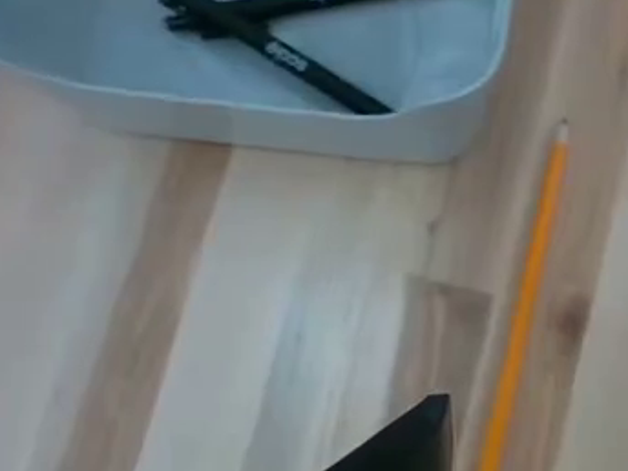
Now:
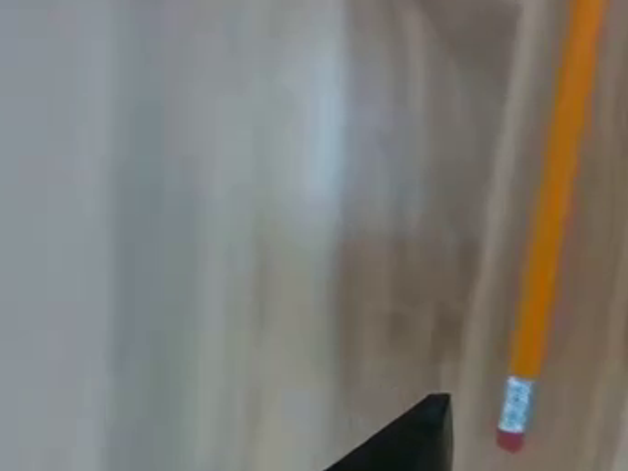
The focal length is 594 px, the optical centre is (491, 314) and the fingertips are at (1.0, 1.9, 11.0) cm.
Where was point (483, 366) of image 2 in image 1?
out of view
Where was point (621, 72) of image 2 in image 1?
[542, 329]
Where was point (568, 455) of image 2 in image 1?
out of view
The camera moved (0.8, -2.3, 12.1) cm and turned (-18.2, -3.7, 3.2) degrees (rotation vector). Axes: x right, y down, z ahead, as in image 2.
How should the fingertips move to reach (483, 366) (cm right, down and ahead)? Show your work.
Match in image 1: out of view, so can't triangulate
Estimated depth ≈ 14.9 cm
Right of the camera = (x − centre x) × depth / focal length = (483 − 491) × 14.9 / 594 = -0.2 cm
Down from the camera = (y − centre y) × depth / focal length = (366 − 314) × 14.9 / 594 = 1.3 cm
Offset = (right, down, depth) − fingertips = (-0.2, 1.3, 14.9) − (1.0, 1.9, 11.0) = (-1.2, -0.6, 3.9) cm
Between the fingers? no
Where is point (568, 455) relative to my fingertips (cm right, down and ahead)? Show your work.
Match in image 1: out of view, so can't triangulate
Estimated depth ≈ 15.4 cm
Right of the camera = (x − centre x) × depth / focal length = (568 − 491) × 15.4 / 594 = 2.0 cm
Down from the camera = (y − centre y) × depth / focal length = (455 − 314) × 15.4 / 594 = 3.7 cm
Offset = (right, down, depth) − fingertips = (2.0, 3.7, 15.4) − (1.0, 1.9, 11.0) = (1.0, 1.8, 4.4) cm
Between the fingers? no
